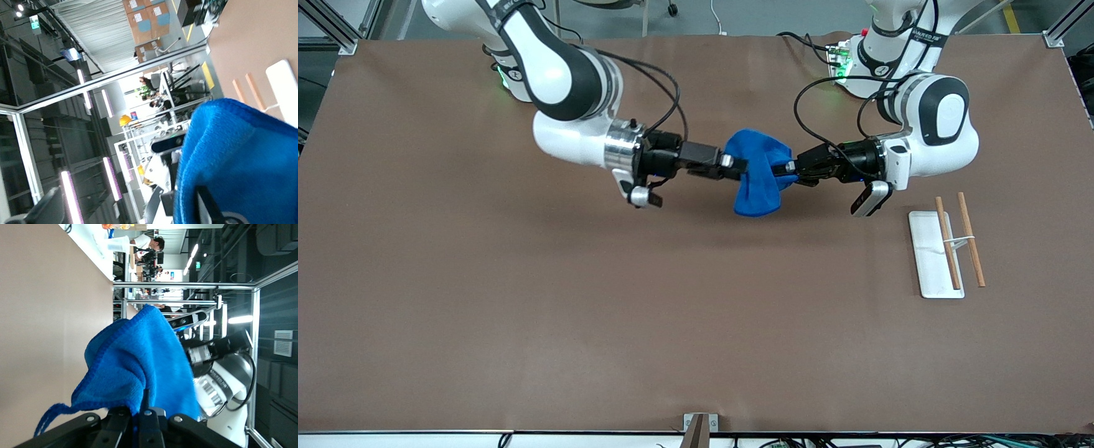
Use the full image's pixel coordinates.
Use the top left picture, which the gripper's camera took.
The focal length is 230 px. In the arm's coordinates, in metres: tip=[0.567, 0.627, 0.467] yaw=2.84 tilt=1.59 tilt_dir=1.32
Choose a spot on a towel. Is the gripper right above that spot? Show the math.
Towel: at (246, 166)
Spot straight below the gripper: (178, 175)
Error right in the picture ≈ 0.001 m
Error up in the picture ≈ 0.015 m
Picture right, in the arm's axes = (cos(yaw), sin(yaw)) = (cos(2.84), sin(2.84)) = (-0.955, 0.297)
Picture up, in the arm's axes = (-sin(yaw), cos(yaw)) = (-0.297, -0.955)
Move = error right * picture right + error up * picture up = 0.001 * (-0.955, 0.297) + 0.015 * (-0.297, -0.955) = (-0.005, -0.014) m
New position = tip + move = (0.567, 0.627) + (-0.005, -0.014) = (0.562, 0.613) m
Length of the move = sqrt((-0.005)^2 + (-0.014)^2) = 0.015 m
Lined up (within 0.02 m)? 0.015 < 0.02, so yes
